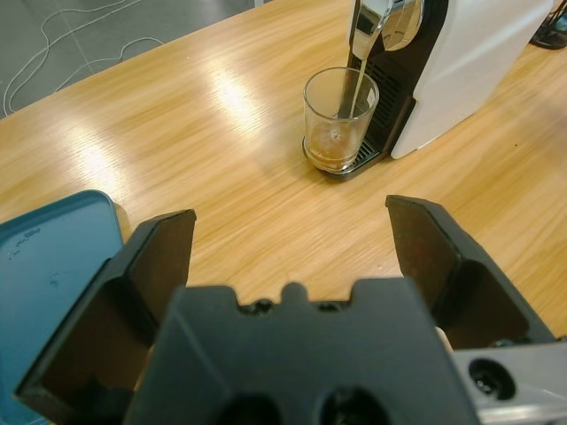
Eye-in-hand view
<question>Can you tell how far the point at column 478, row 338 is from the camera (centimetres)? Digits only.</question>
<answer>7.3</answer>
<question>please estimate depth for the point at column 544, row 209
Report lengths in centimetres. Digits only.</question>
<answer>32.1</answer>
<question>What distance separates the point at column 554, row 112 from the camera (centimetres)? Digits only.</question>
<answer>38.6</answer>
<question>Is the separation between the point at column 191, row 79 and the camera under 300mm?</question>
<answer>no</answer>
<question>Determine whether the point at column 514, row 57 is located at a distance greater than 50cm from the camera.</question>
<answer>no</answer>
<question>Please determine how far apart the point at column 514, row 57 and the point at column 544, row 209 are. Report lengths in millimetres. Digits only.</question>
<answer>186</answer>
